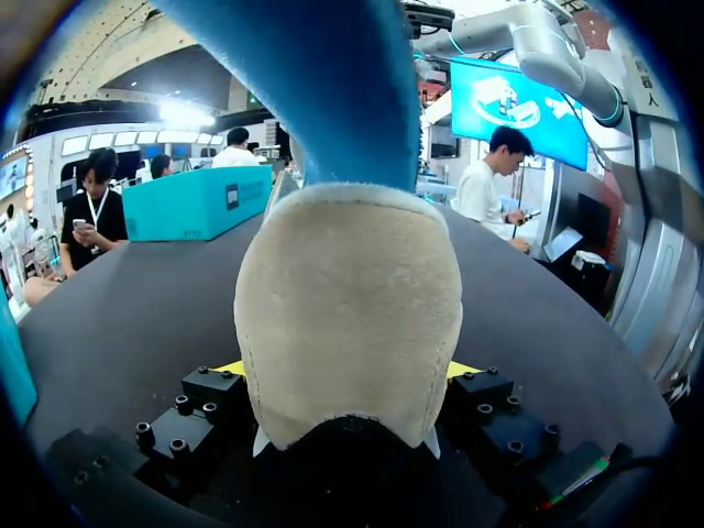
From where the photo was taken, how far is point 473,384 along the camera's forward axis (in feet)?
0.22

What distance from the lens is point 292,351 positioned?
5.5cm

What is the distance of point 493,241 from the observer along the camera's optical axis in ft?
1.49

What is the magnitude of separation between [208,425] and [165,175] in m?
2.17

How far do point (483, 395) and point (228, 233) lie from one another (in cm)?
49.1

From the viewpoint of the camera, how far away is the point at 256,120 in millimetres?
4874

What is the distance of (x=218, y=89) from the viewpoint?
4113 mm

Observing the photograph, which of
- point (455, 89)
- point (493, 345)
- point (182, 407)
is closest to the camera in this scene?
point (182, 407)

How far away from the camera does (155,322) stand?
166 mm

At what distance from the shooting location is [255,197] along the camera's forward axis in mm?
569

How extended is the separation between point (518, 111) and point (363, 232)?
1.73 metres

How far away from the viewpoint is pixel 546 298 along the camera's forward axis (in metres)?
0.23

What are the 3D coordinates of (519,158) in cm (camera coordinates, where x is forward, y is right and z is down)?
(90.6, 92.2, -59.9)

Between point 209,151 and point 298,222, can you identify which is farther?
point 209,151

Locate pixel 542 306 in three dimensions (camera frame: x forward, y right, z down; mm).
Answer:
(216, 244, 47)

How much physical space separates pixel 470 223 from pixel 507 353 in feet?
1.77

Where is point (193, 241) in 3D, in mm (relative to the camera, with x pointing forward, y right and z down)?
(384, -310, -55)

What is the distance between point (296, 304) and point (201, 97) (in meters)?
7.19

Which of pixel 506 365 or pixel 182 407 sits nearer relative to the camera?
pixel 182 407

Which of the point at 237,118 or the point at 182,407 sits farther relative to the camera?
the point at 237,118

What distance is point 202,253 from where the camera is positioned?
33.0 cm

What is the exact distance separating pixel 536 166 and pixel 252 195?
10.498 ft

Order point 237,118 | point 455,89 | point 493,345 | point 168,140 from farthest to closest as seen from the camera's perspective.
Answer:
point 237,118, point 168,140, point 455,89, point 493,345
